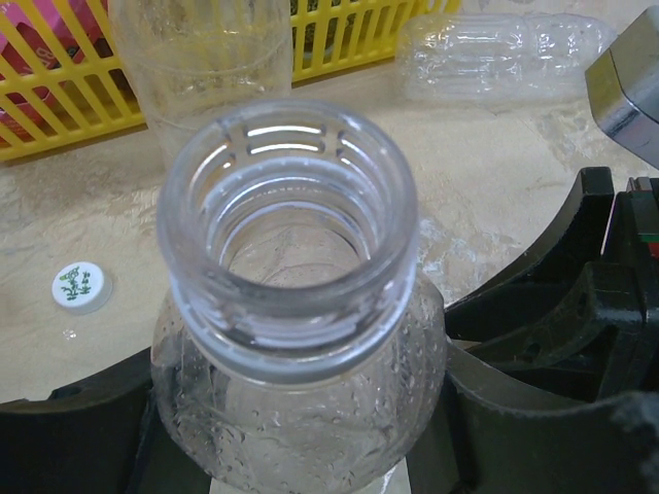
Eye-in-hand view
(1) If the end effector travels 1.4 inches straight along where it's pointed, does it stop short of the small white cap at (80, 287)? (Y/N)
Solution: Y
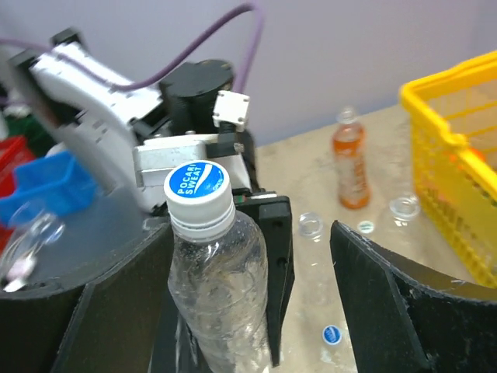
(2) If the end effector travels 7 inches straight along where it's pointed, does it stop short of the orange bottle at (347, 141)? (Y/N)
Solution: Y
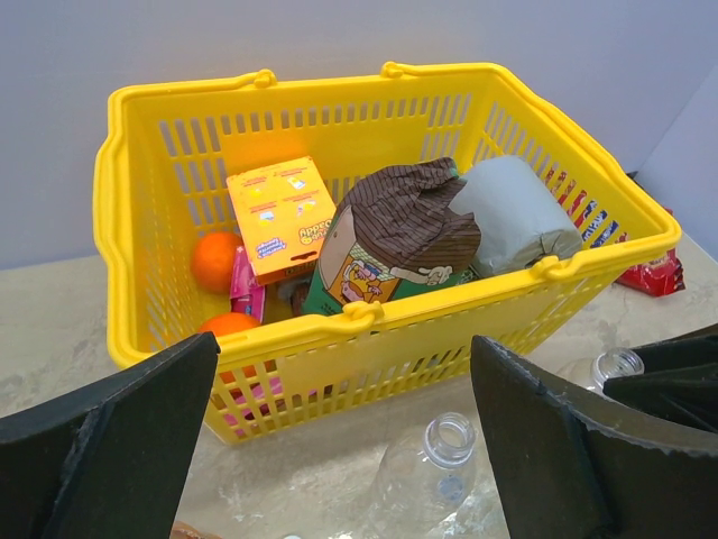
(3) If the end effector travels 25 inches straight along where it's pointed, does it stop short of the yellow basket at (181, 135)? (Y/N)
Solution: N
